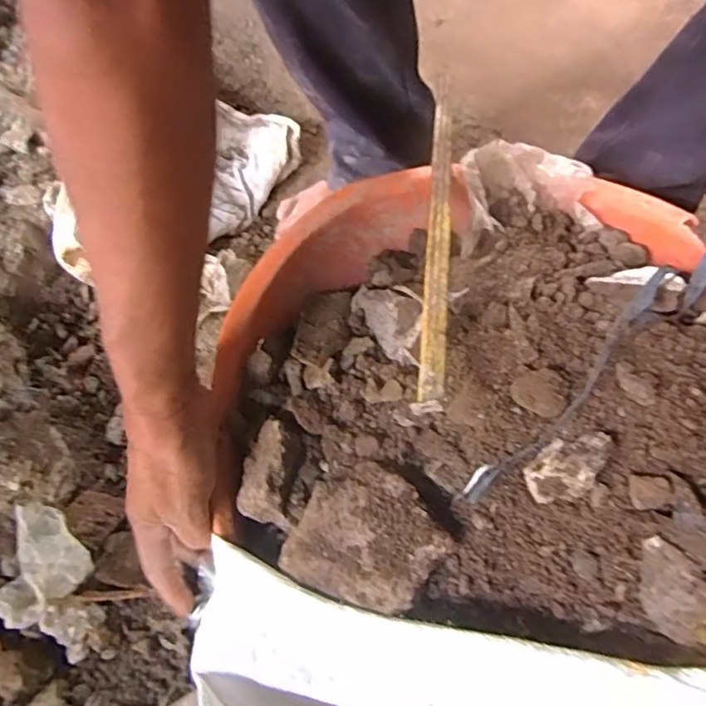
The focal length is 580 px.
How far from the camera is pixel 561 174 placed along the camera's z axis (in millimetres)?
457

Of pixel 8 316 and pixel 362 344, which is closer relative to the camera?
pixel 362 344

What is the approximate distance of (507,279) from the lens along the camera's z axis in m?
0.435

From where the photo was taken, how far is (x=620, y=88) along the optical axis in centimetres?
77.7

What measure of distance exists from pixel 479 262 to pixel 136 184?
0.872ft

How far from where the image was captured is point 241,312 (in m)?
0.447

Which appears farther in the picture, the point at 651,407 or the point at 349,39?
the point at 349,39

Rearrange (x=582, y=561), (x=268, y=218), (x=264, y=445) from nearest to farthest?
(x=582, y=561)
(x=264, y=445)
(x=268, y=218)

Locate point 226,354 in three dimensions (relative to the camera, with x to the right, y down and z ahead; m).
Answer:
(-0.095, 0.001, 0.433)

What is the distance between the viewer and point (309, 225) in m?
0.477

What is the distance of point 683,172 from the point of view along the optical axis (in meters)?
0.493

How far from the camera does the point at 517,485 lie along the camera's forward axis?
0.350 m

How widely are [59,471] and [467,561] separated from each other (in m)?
0.344

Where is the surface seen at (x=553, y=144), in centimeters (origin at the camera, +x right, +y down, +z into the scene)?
(25.5, -26.6, 73.3)

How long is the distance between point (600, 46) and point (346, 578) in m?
0.835

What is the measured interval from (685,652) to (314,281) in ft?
1.193

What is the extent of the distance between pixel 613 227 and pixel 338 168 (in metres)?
0.277

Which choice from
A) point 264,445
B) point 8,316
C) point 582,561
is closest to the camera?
point 582,561

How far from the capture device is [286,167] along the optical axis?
2.227 feet

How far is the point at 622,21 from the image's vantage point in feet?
2.779

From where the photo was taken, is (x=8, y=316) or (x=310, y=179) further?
(x=310, y=179)

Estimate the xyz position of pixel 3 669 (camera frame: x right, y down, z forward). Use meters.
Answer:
(-0.253, 0.229, 0.416)

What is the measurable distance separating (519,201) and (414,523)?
0.937 ft
